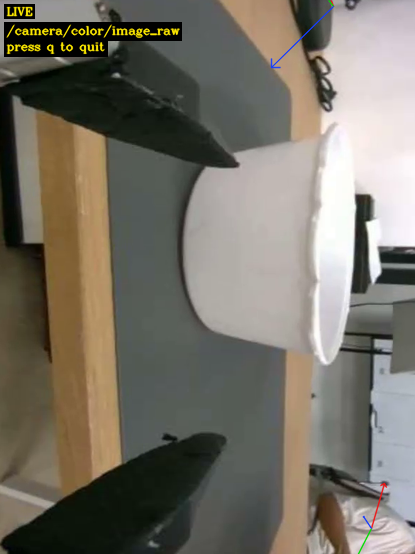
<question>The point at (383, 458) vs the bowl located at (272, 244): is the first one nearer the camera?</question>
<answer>No.</answer>
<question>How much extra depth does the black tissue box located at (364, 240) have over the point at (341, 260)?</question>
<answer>9.2 in.</answer>
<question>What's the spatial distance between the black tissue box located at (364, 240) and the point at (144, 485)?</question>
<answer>25.5 in.</answer>
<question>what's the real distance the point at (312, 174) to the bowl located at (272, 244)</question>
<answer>2.3 in.</answer>
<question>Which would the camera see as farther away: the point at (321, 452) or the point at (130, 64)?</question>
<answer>The point at (321, 452).</answer>
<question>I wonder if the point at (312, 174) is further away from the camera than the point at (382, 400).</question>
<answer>No.</answer>
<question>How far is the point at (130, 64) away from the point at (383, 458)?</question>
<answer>133.8 in.</answer>
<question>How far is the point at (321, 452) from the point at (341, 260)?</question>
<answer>129.0 in.</answer>
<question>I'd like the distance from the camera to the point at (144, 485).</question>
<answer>3.9 in.</answer>
